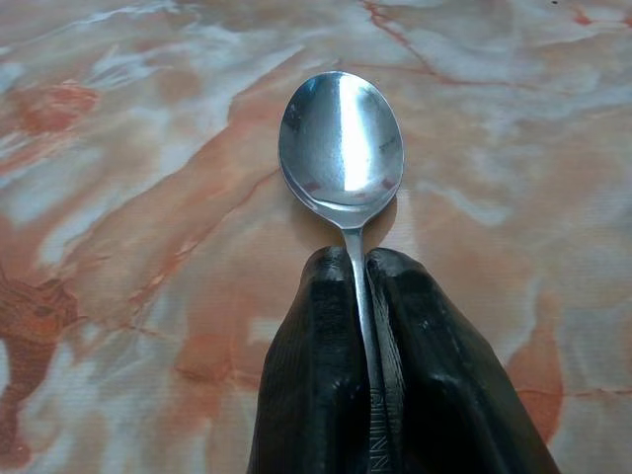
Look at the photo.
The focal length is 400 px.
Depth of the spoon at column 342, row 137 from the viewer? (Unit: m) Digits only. 0.131
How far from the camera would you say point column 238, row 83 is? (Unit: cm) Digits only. 18.9
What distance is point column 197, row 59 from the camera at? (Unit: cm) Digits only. 20.7
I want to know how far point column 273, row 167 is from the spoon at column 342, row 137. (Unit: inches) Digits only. 1.1
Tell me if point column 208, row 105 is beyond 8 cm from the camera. Yes.
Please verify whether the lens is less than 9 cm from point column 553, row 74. No.
